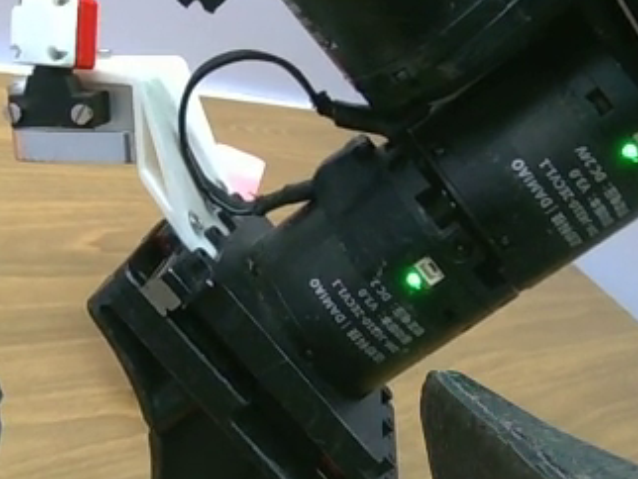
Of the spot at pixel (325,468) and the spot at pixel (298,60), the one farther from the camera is the spot at pixel (298,60).
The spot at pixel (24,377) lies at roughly 39 centimetres from the camera.
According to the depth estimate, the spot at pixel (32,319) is 42 centimetres from the camera.
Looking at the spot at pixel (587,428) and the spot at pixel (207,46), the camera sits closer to the spot at pixel (587,428).
